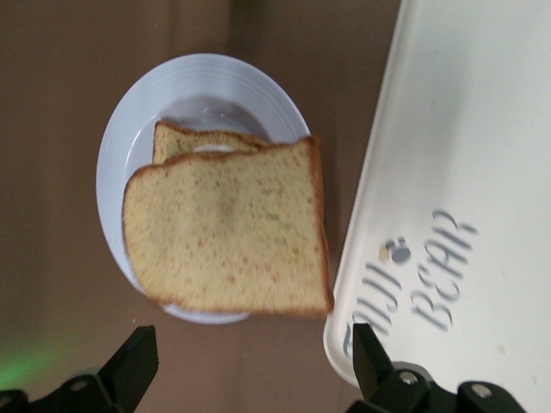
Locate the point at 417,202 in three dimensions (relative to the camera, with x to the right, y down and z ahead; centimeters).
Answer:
(10.0, -0.4, 23.9)

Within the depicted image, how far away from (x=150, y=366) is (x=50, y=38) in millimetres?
392

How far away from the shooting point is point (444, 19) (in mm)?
222

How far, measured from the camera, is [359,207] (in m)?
0.254

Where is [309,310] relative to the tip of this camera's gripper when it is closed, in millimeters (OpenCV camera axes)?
(32, 8, 57)

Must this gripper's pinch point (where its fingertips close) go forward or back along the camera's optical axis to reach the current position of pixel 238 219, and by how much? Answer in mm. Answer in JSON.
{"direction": "forward", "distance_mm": 66}

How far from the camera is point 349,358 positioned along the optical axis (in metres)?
0.263

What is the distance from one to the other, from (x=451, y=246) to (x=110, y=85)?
34.6 cm

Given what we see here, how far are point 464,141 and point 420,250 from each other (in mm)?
81

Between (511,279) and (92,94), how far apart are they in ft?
1.343

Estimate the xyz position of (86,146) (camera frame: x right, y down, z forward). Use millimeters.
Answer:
(-206, -66, 357)

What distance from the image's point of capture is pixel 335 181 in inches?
10.23

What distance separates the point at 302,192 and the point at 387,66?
11.3 cm

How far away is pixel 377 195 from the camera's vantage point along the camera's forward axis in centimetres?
24.8

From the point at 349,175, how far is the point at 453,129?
0.077 meters

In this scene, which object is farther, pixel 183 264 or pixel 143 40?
pixel 143 40

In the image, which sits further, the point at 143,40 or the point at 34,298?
the point at 34,298

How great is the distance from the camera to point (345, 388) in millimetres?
272

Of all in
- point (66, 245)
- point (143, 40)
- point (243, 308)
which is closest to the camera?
point (243, 308)

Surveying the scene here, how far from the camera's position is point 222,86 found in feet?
0.853

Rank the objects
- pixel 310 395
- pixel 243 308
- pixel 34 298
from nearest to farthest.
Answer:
pixel 243 308
pixel 310 395
pixel 34 298

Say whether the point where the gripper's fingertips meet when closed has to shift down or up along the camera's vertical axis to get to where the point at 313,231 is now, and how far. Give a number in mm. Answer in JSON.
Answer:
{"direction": "up", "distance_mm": 44}

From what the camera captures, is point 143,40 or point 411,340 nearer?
point 411,340

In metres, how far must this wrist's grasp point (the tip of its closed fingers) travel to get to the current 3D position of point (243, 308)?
0.074

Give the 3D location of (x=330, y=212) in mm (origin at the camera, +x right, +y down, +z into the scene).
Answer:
(42, 3, 264)

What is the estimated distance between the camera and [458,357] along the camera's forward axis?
23.7 centimetres

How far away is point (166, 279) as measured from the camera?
0.828 ft
